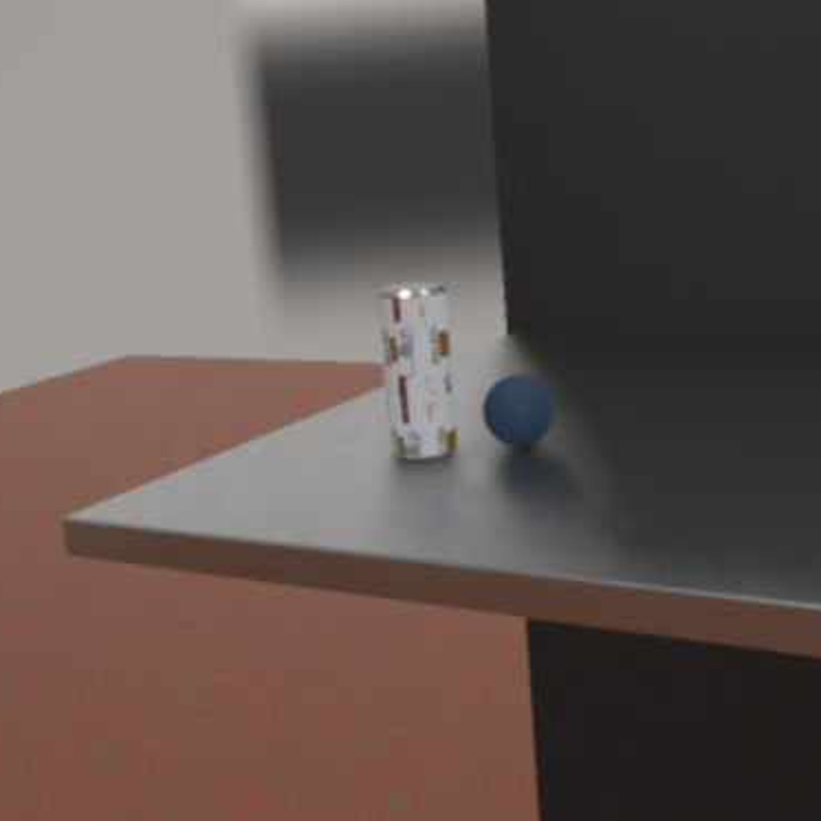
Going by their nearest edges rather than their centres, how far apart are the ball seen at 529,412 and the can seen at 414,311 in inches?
0.9
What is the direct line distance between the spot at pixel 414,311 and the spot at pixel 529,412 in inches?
4.7
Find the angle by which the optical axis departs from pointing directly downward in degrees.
77
